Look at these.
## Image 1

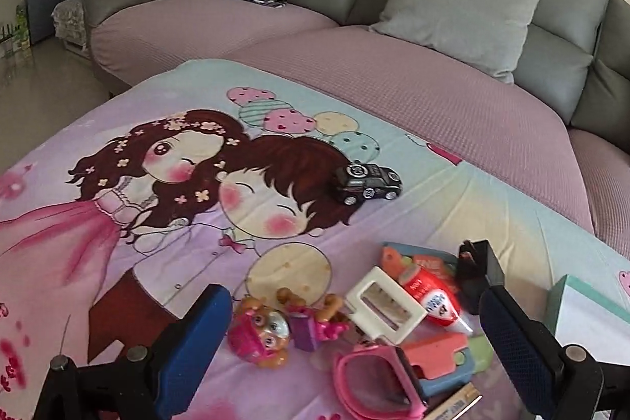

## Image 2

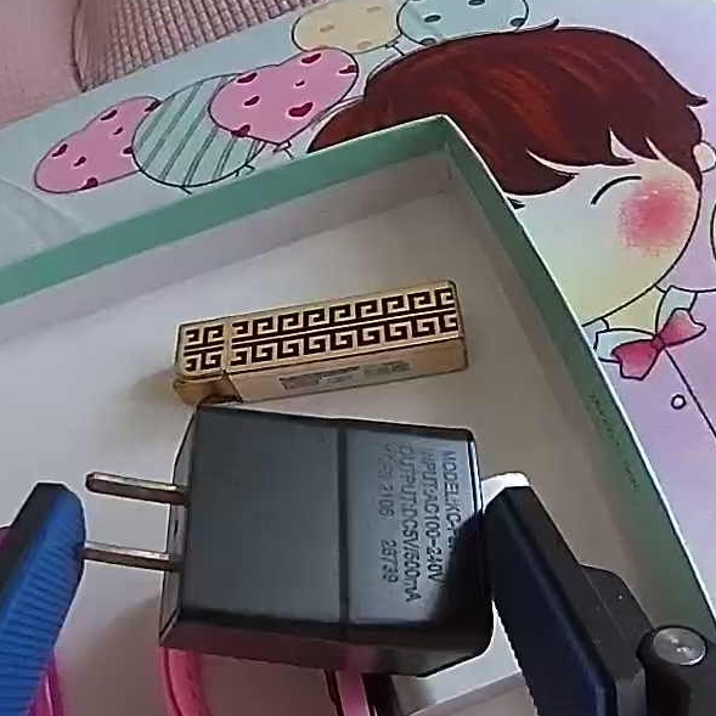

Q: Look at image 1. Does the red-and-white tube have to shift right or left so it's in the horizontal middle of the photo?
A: Left
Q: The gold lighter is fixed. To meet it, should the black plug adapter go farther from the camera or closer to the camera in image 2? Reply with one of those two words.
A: Farther
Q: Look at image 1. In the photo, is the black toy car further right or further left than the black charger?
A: Left
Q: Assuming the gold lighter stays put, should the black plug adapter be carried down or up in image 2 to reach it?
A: Up
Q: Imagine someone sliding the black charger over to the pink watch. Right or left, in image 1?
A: Left
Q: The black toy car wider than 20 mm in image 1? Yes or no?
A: Yes
